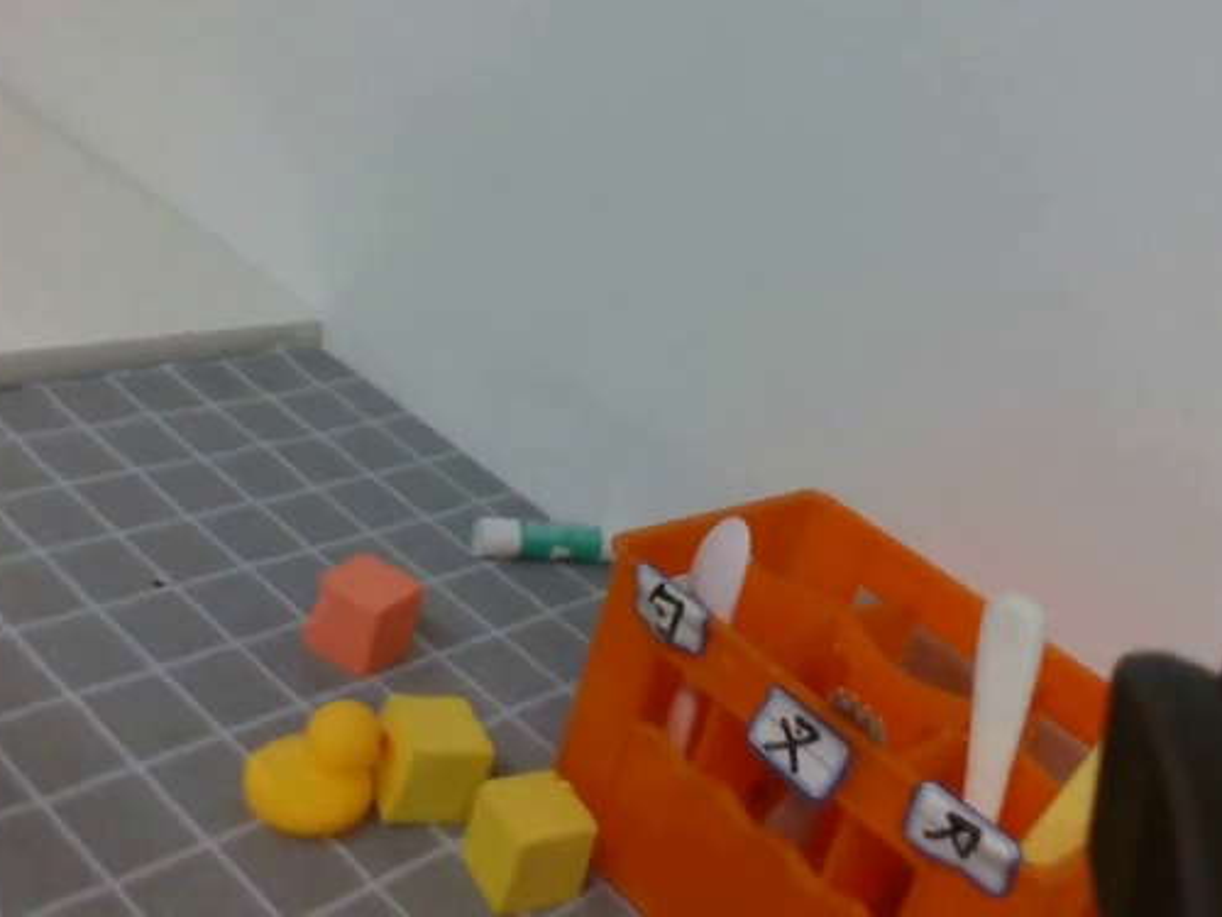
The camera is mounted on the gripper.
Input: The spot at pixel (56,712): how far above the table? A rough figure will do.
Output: approximately 0 mm
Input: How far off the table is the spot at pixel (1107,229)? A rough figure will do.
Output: approximately 268 mm
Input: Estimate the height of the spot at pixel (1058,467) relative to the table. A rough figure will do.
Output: approximately 165 mm
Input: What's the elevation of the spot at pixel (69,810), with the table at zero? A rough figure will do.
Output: approximately 0 mm
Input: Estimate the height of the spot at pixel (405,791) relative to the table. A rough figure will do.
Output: approximately 21 mm
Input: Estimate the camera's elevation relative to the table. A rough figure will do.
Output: approximately 421 mm
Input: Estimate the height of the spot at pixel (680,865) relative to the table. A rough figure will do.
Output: approximately 32 mm
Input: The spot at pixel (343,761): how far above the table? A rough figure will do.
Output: approximately 31 mm
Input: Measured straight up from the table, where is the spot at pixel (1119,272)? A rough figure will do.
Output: approximately 254 mm
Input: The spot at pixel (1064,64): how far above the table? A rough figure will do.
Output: approximately 322 mm
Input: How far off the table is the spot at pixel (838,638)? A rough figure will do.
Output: approximately 95 mm
